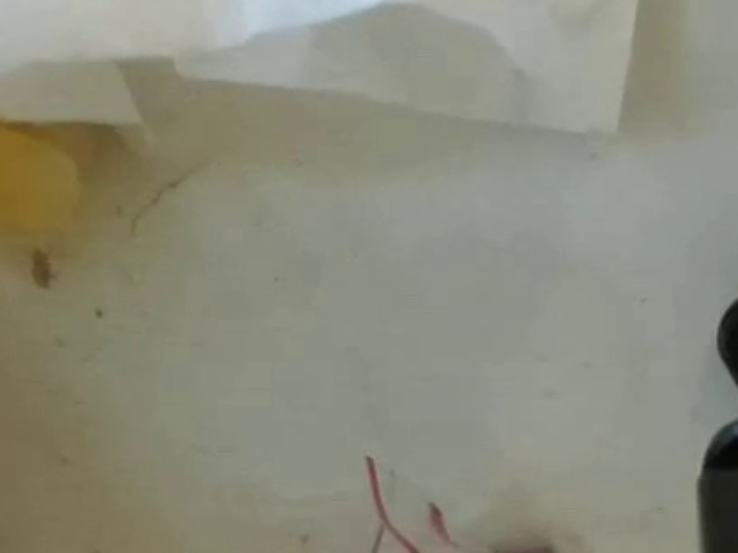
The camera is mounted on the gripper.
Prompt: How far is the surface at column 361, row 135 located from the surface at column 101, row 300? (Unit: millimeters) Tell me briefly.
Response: 66 millimeters or so.

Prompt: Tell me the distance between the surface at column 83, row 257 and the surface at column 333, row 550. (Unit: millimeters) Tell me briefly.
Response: Just about 80 millimeters.

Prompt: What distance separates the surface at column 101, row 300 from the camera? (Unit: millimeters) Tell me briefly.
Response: 288 millimeters from the camera.

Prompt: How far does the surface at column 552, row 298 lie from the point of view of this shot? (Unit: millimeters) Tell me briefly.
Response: I'd estimate 264 millimeters.

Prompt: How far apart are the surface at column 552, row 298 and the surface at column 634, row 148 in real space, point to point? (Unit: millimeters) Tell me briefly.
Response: Roughly 35 millimeters.

